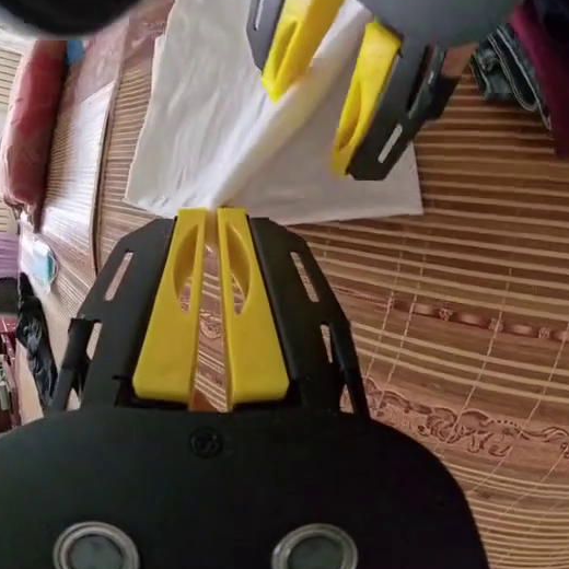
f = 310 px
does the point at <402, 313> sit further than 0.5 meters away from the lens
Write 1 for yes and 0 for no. 0
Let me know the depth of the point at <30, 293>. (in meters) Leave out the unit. 1.135
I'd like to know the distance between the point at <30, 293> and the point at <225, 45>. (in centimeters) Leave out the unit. 142.3
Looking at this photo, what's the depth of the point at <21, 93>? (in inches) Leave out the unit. 28.9
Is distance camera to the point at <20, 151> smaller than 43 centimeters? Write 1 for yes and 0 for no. 0
